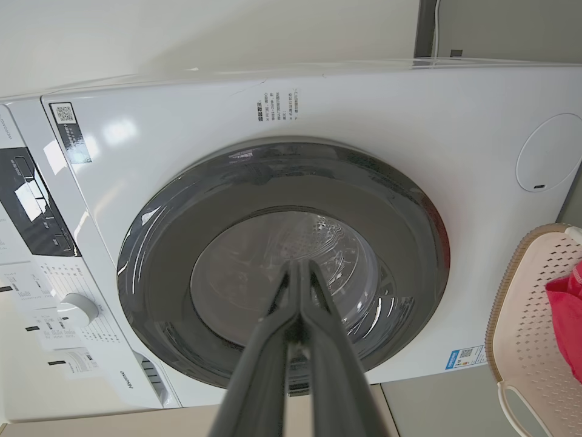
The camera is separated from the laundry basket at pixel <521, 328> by 472 millimetres.
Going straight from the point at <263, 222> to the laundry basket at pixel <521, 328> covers 468 millimetres.
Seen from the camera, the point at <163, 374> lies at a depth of 596 millimetres.
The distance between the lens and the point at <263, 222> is 465 millimetres.
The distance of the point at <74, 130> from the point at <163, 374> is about 484 millimetres.
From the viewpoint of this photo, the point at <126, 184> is 409 millimetres away.
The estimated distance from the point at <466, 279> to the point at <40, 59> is 1163 millimetres.
